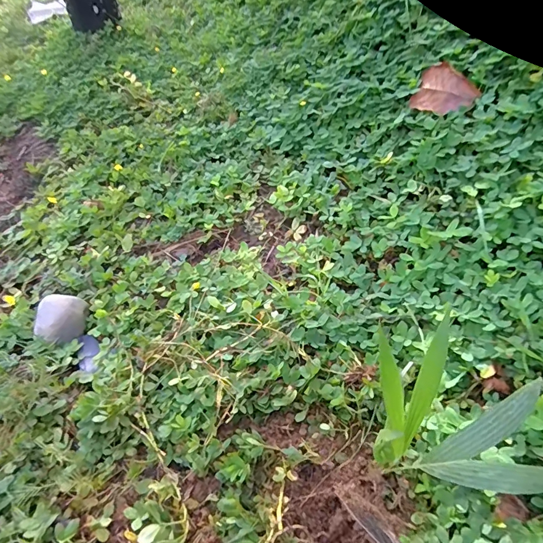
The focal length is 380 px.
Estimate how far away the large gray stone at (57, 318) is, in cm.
66.3
